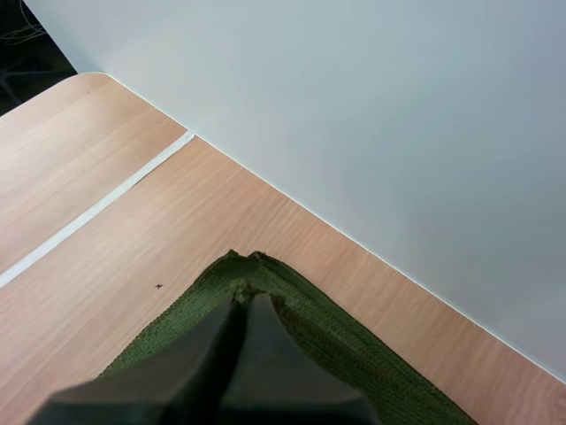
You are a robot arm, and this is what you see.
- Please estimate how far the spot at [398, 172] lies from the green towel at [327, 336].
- They're about 10.6 centimeters apart.
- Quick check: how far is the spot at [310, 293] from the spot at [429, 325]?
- roughly 7.6 centimeters
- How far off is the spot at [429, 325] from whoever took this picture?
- It's roughly 21.1 centimeters from the lens.
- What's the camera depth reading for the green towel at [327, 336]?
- Close to 20.4 centimeters.
